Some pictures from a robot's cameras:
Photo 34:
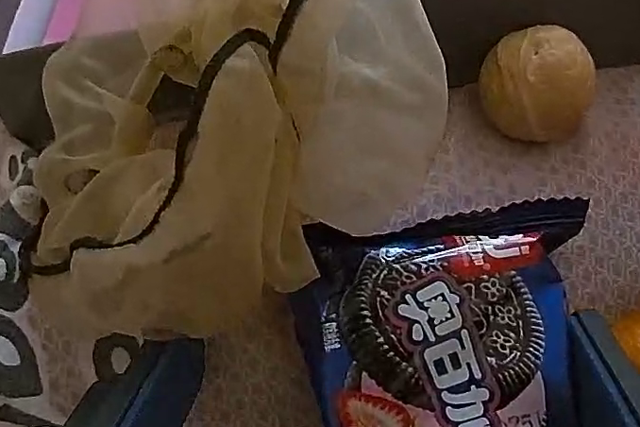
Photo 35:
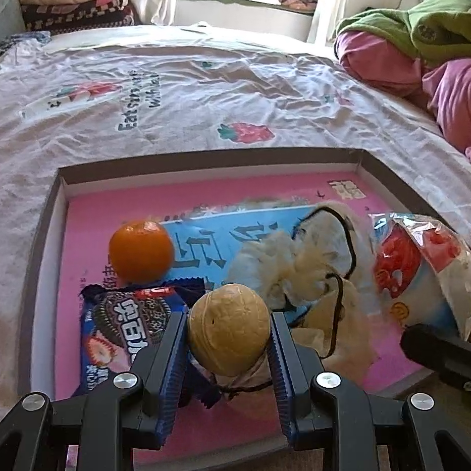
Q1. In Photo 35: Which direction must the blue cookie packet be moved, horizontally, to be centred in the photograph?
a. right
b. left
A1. a

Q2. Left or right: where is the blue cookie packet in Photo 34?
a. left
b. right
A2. b

